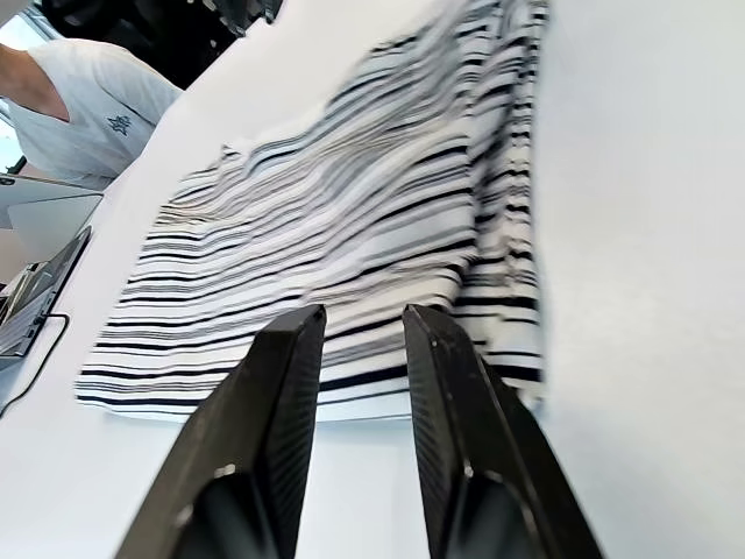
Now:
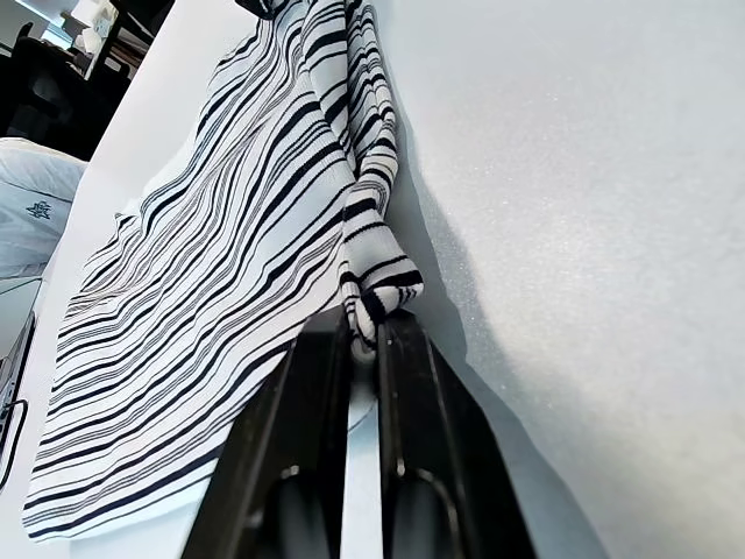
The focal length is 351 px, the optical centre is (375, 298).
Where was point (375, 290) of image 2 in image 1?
moved
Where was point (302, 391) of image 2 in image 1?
on the gripper
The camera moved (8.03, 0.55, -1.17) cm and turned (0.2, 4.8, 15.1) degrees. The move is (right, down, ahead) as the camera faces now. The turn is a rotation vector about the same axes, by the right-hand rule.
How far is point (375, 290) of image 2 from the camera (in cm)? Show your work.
Same point in image 1: it moved, so can't triangulate
Depth by eye ~ 9.1 cm
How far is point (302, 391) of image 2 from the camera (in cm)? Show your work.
Same point in image 1: it moves with the camera, so can't triangulate
Depth by eye ~ 6.3 cm
